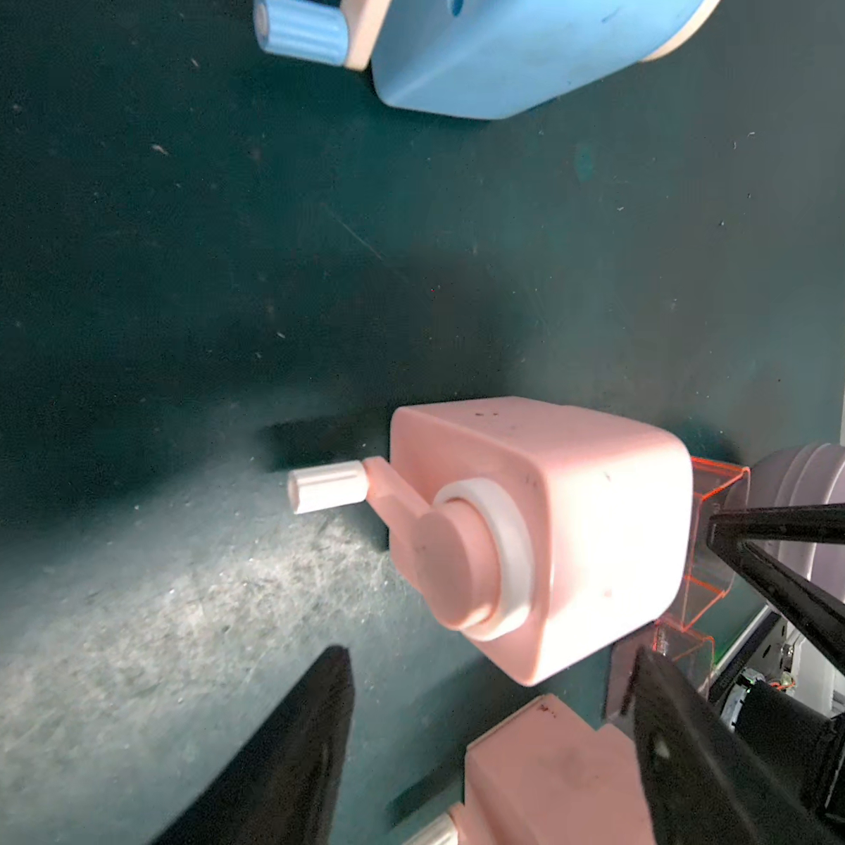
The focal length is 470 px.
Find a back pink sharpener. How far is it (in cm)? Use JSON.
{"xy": [529, 500], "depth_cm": 10.6}
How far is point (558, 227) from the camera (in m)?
0.194
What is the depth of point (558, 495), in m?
0.104
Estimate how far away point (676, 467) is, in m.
0.128
